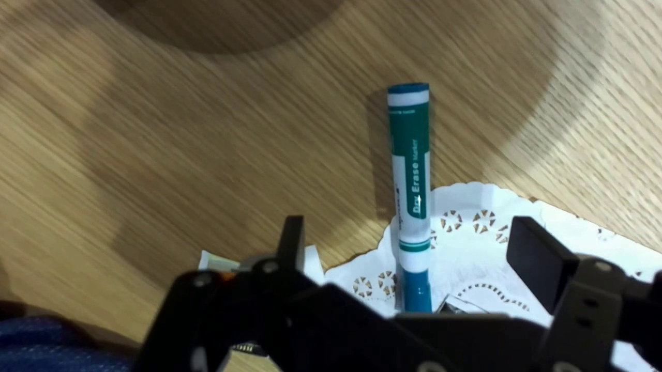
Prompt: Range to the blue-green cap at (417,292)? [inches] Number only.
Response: 8.2

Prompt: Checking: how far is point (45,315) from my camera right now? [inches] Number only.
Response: 9.4

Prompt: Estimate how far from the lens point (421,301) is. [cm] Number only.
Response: 21.0

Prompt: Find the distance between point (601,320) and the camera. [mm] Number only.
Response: 86

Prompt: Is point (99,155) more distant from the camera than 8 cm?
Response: yes

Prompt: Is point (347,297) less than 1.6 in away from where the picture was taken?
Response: no

